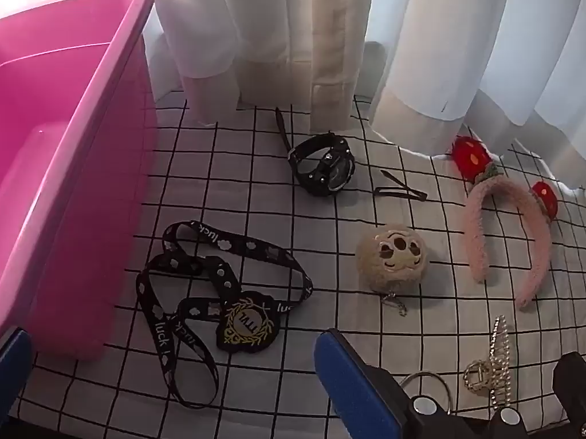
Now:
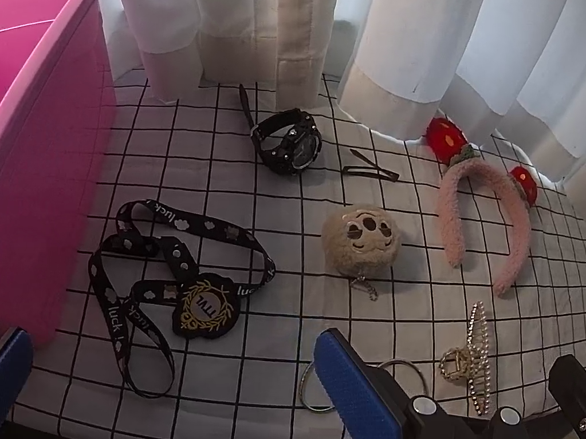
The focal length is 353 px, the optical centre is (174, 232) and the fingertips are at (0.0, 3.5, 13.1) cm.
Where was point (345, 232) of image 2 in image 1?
[378, 252]
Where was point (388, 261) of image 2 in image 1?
[417, 278]
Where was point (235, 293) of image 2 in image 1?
[275, 310]
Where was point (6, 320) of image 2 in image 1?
[60, 336]
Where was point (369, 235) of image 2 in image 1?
[399, 254]
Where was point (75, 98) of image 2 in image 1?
[125, 124]
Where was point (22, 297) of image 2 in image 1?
[79, 315]
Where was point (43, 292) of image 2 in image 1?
[94, 309]
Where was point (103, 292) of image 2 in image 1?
[150, 308]
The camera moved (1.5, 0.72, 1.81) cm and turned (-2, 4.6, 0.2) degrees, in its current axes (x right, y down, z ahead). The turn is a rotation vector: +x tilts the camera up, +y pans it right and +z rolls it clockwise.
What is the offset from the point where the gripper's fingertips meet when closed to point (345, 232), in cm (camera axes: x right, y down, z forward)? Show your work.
Match in image 1: (378, 252)
Lens distortion: too large to triangulate
Estimated depth ~ 26.8 cm
Right of the camera ~ 14.2 cm
Down from the camera ~ 0.0 cm
From the fingertips = (right, down, depth) - fingertips = (14.2, 0.0, 26.8) - (0.0, 3.5, 13.1) = (14.2, -3.5, 13.7) cm
Between the fingers? no
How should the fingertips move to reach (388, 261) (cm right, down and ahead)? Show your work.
Match in image 1: (417, 278)
Lens distortion: too large to triangulate
Estimated depth ~ 25.8 cm
Right of the camera ~ 18.1 cm
Down from the camera ~ 2.5 cm
From the fingertips = (right, down, depth) - fingertips = (18.1, 2.5, 25.8) - (0.0, 3.5, 13.1) = (18.1, -1.0, 12.7) cm
Between the fingers? no
